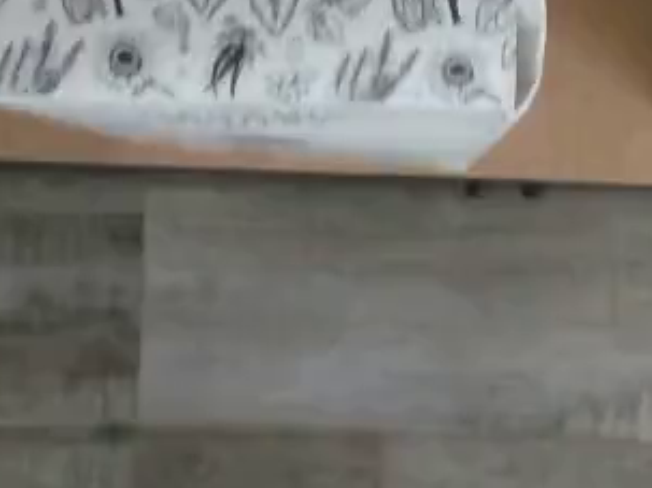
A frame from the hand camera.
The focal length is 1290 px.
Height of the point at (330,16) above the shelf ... 188 mm
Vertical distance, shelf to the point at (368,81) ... 184 mm
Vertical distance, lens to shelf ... 456 mm
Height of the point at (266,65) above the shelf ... 185 mm
